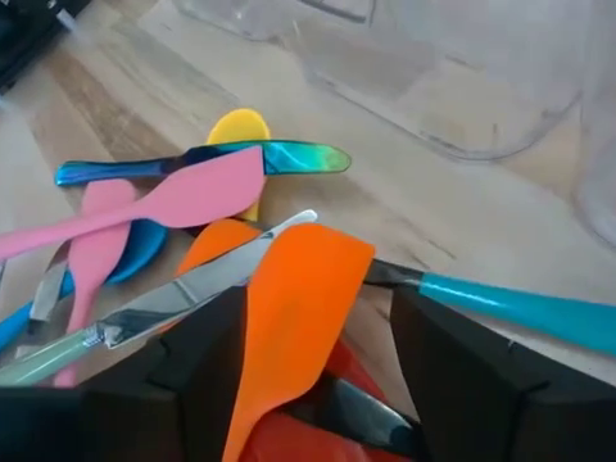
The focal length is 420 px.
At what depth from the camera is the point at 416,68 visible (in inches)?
8.90

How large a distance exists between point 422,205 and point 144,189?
0.539ft

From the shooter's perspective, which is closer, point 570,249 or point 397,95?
point 570,249

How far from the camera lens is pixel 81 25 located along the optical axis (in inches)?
15.81

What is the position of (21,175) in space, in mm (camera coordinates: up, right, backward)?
(45, -230, -320)

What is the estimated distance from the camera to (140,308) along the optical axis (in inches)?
7.57

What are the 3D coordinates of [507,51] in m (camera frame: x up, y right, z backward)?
(0.088, 0.098, -0.211)

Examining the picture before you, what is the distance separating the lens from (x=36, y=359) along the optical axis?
198 millimetres

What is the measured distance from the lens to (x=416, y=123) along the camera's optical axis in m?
0.210

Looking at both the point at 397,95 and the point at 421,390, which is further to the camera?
the point at 397,95

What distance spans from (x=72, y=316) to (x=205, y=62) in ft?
0.632

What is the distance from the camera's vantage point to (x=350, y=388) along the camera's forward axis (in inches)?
5.67

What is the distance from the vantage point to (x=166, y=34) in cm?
33.3

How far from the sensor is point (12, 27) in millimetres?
390

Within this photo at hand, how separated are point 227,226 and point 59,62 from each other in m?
0.317

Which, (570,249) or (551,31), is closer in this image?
(570,249)

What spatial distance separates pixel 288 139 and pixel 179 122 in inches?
3.49
